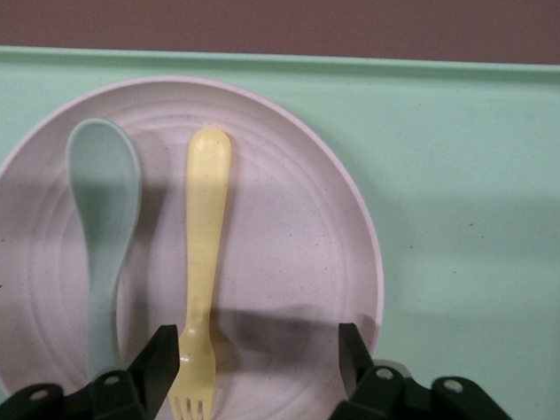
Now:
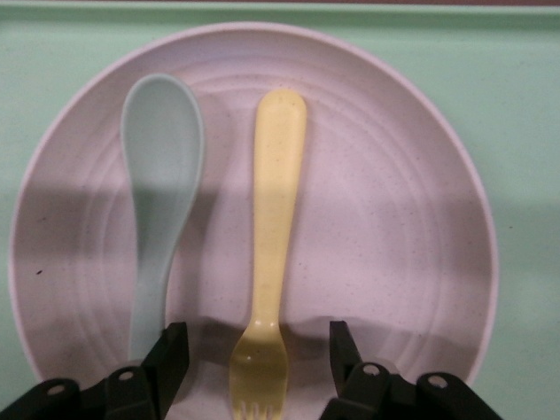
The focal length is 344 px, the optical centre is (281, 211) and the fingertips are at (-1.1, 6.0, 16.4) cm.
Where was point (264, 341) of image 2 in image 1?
[195, 344]
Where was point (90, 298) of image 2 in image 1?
[47, 308]
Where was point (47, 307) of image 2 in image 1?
[6, 317]
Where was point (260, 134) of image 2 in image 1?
[191, 167]
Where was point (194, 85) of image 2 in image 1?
[134, 123]
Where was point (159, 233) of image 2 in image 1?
[108, 254]
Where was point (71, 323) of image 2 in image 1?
[29, 331]
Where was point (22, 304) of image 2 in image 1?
out of view
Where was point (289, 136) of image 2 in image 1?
[215, 169]
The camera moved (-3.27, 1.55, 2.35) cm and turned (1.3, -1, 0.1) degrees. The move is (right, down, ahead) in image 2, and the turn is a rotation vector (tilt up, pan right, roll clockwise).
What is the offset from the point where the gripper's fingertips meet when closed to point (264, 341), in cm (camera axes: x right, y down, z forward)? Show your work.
Same point in image 1: (195, 344)
Lens distortion: small
Without the rotation = (195, 344) rotated by (-1.3, 1, -0.1) degrees = (201, 353)
Disparity in x = 201 - 264 = -63 px
Pixels from centre = 201 - 281 = -80 px
Depth = (focal length * move right - pixels from centre * move ahead) / disparity = (344 * (-3.27) - (-80) * 2.35) / (-63) = (-1124.88 - (-188)) / (-63) = -936.88 / (-63) = 14.9 cm
Right of the camera = (x - centre x) * depth / focal length = (264 - 281) * 14.9 / 344 = -0.7 cm
Down from the camera = (y - centre y) * depth / focal length = (341 - 211) * 14.9 / 344 = 5.6 cm
Offset = (right, down, depth) - fingertips = (-0.7, 5.6, 14.9) - (-1.1, 6.0, 16.4) = (0.4, -0.4, -1.5) cm
Between the fingers? yes
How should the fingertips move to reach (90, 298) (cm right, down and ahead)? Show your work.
Same point in image 1: (47, 308)
Lens distortion: small
Without the rotation = (47, 308) rotated by (-1.3, 1, -0.1) degrees = (54, 316)
Disparity in x = 54 - 90 = -36 px
Pixels from centre = 54 - 281 = -227 px
Depth = (focal length * move right - pixels from centre * move ahead) / disparity = (344 * (-3.27) - (-227) * 2.35) / (-36) = (-1124.88 - (-533.45)) / (-36) = -591.43 / (-36) = 16.4 cm
Right of the camera = (x - centre x) * depth / focal length = (90 - 281) * 16.4 / 344 = -9.1 cm
Down from the camera = (y - centre y) * depth / focal length = (298 - 211) * 16.4 / 344 = 4.1 cm
Offset = (right, down, depth) - fingertips = (-9.1, 4.1, 16.4) - (-1.1, 6.0, 16.4) = (-8.0, -1.9, 0.0) cm
Between the fingers? no
